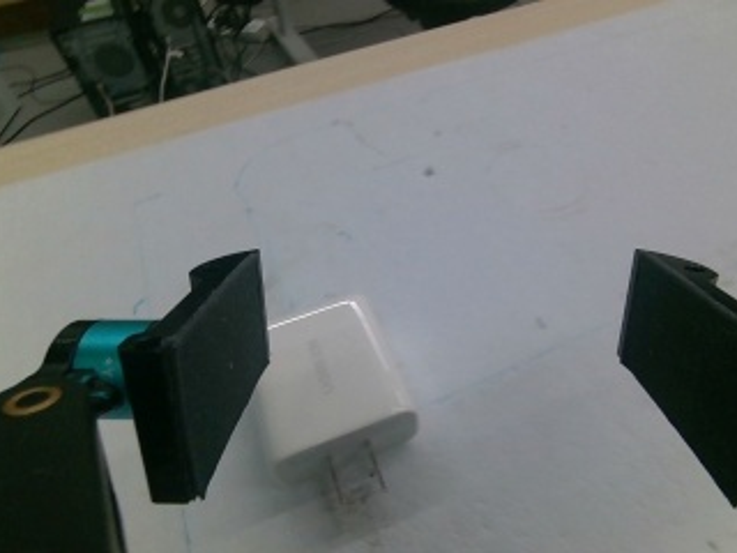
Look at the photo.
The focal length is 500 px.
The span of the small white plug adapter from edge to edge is 4.3 cm.
